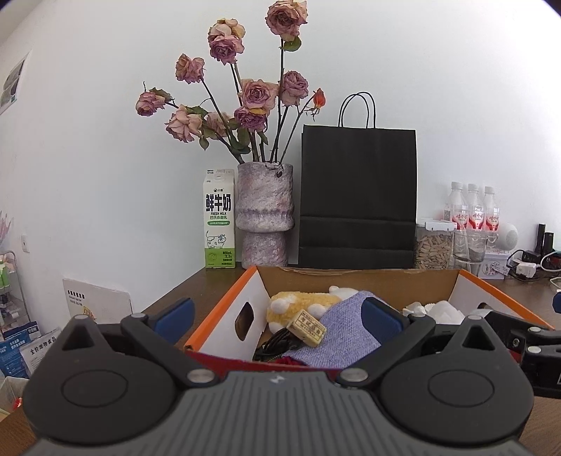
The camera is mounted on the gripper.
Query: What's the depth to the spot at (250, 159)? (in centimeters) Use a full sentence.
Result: Along the camera's viewing axis, the spot at (250, 159) is 58.3 centimeters out.
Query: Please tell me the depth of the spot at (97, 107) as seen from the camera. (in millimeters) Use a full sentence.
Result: From the lens, the spot at (97, 107) is about 700 millimeters away.
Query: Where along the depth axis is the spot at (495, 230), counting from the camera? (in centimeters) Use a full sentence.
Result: From where the picture was taken, the spot at (495, 230) is about 53.5 centimeters away.
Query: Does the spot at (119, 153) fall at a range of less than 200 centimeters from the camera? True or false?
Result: true
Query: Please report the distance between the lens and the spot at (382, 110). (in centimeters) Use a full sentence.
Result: Looking through the camera, the spot at (382, 110) is about 58.5 centimeters away.
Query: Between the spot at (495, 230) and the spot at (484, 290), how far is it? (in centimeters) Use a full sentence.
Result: The direct distance between the spot at (484, 290) and the spot at (495, 230) works out to 42.5 centimeters.
